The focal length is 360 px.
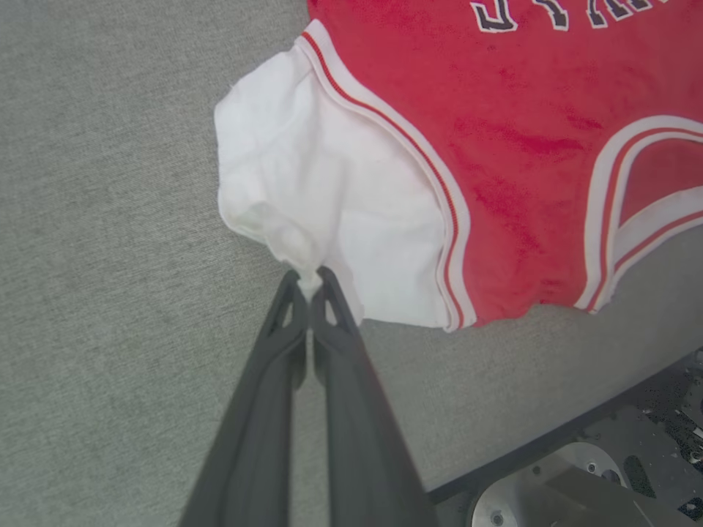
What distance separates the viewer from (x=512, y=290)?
17.3 cm

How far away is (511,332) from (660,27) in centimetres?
21.0

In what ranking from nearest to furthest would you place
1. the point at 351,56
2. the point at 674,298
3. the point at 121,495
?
the point at 121,495
the point at 351,56
the point at 674,298

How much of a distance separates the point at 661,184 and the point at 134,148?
0.907 feet

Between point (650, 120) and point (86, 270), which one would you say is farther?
point (650, 120)

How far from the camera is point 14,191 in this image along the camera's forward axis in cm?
15.0

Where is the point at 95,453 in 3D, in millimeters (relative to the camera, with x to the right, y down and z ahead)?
(-108, 81, 144)

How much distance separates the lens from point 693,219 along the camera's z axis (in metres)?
0.205

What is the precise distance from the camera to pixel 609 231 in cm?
18.1

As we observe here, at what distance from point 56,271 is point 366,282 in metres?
0.137

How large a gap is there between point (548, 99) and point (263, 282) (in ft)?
0.569

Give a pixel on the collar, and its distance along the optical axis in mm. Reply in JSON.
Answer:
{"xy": [597, 228], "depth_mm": 180}

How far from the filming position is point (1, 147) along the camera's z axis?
15.2 centimetres

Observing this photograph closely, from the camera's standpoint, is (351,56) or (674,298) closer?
(351,56)

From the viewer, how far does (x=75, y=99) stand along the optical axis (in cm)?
16.0

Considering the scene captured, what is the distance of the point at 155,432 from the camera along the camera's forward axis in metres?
0.149

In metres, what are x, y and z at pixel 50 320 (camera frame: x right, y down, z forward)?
(-0.131, 0.025, 0.145)

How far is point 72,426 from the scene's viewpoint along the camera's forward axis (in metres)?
0.143
